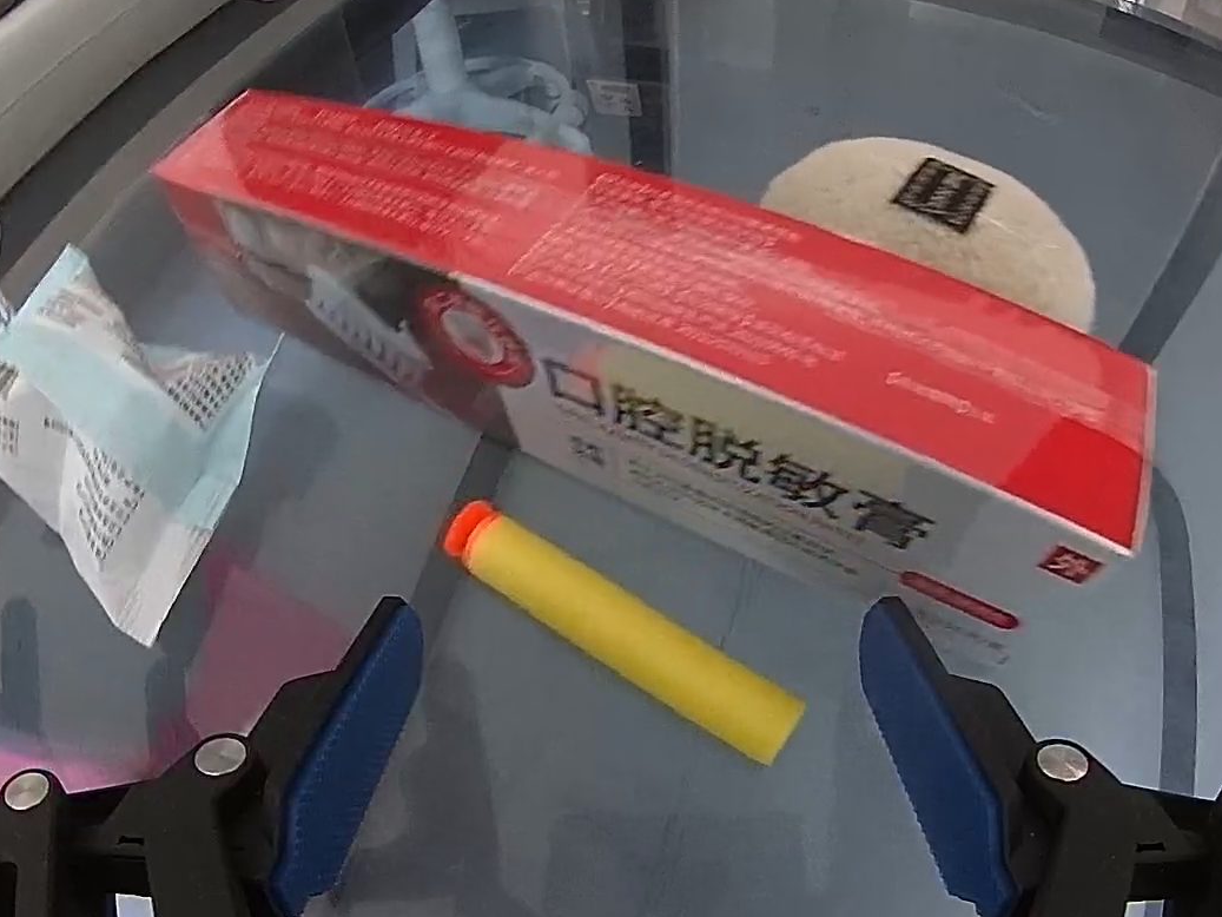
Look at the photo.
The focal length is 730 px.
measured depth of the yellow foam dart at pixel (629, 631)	4.5 inches
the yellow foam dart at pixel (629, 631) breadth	0.5 inches
